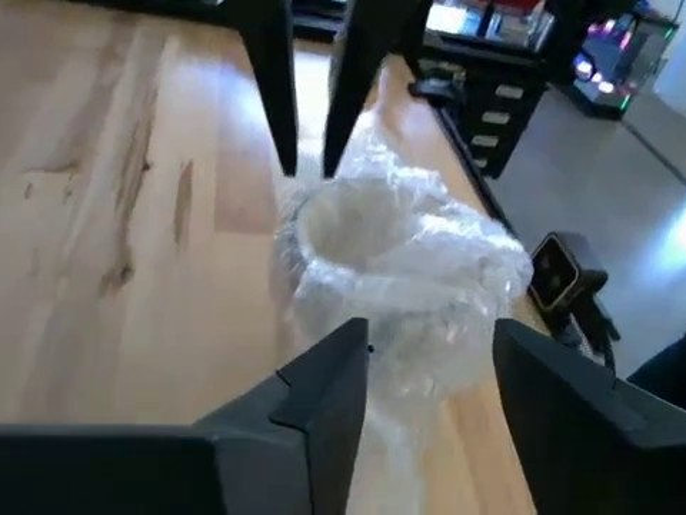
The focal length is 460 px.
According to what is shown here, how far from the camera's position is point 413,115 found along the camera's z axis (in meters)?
0.522

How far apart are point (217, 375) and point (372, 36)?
0.638 feet

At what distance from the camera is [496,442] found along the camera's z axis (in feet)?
0.840

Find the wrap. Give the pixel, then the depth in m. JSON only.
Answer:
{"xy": [423, 322], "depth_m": 0.173}

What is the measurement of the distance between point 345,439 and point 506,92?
70.0 centimetres

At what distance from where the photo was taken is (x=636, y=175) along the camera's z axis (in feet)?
6.553

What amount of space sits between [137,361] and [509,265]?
20.0cm

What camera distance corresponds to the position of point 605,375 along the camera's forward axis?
0.226ft

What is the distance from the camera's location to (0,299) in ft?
0.891

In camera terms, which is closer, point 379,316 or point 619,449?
point 619,449

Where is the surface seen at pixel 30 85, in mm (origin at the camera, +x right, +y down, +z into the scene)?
(-261, -145, 417)

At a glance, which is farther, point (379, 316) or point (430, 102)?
point (430, 102)

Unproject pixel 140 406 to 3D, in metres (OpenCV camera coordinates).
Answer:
(-0.101, 0.075, 0.242)

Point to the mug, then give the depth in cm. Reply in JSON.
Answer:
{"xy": [360, 236], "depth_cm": 20.3}

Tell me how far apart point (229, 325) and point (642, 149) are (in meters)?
2.573

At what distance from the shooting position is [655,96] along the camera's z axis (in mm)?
2789

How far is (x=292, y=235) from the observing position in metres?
0.192

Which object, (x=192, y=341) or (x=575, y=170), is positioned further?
(x=575, y=170)

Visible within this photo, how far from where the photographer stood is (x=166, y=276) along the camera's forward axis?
302 mm
